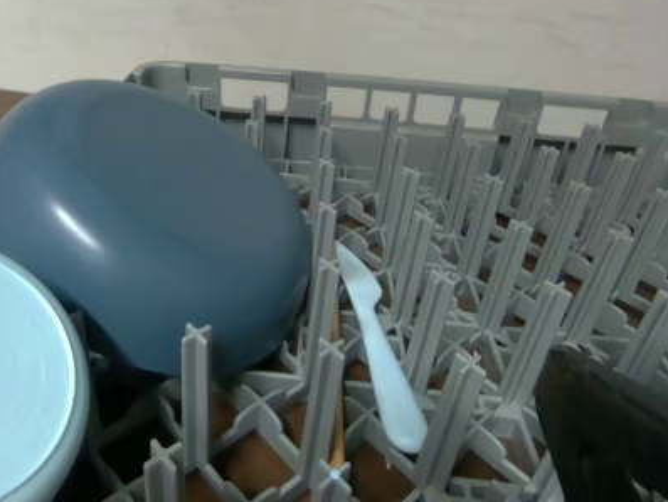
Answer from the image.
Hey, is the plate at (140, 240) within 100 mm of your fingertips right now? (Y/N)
N
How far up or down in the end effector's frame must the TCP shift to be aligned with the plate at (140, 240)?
down 47 mm
